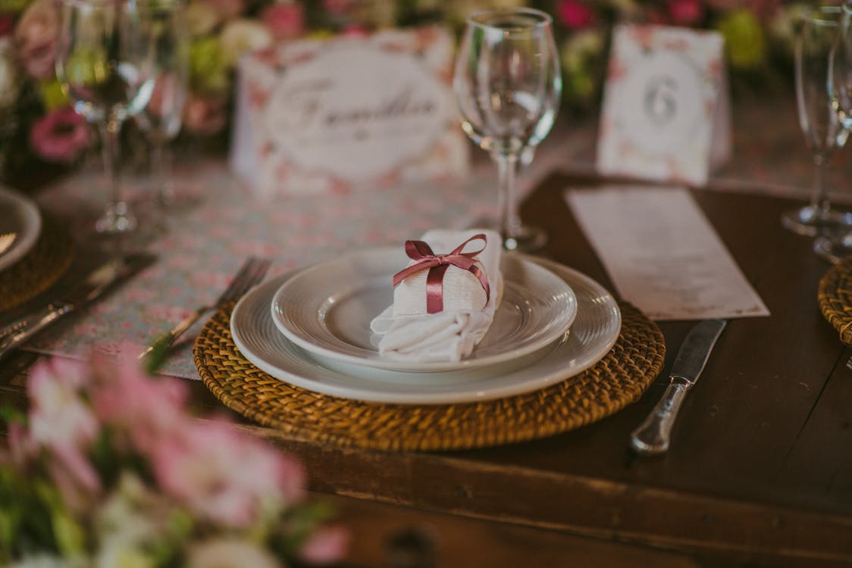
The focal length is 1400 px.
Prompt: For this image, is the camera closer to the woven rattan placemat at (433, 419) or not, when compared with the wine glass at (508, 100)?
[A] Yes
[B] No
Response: A

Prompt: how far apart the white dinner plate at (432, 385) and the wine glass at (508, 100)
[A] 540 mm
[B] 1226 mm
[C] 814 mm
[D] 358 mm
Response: D

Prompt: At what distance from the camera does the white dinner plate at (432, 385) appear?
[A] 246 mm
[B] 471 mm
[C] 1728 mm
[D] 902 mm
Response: D

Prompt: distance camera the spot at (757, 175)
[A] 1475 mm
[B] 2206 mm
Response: A

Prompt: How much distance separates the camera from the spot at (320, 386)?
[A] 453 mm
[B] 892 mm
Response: B

